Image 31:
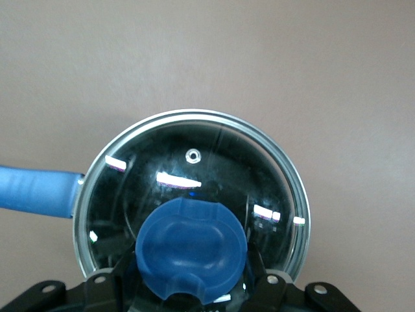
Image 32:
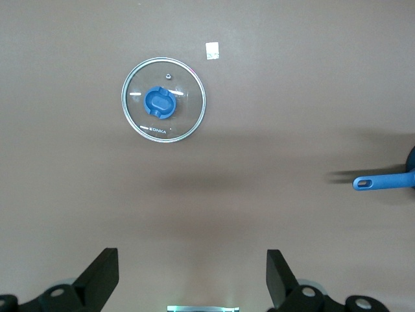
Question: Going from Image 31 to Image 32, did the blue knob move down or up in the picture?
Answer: Up

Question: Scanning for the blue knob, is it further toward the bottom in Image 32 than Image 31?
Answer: No

